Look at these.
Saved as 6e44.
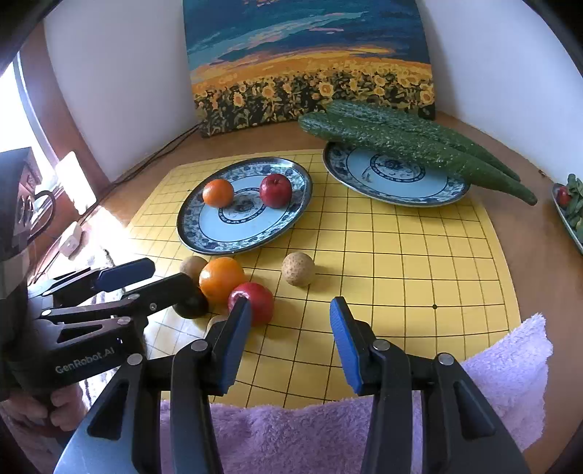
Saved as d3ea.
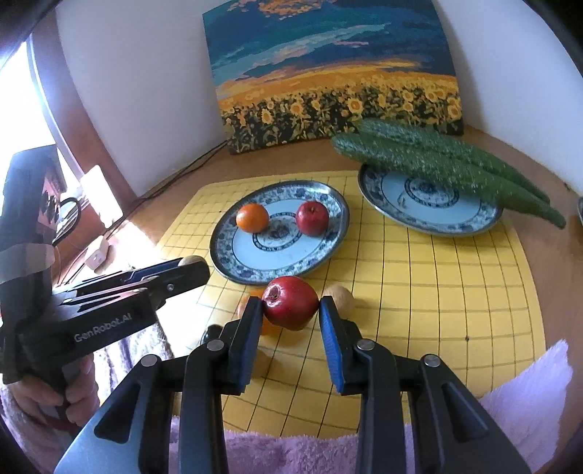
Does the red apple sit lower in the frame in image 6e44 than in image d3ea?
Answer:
No
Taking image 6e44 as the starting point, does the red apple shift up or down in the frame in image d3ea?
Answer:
Down
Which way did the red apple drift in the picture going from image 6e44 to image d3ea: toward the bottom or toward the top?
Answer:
Toward the bottom
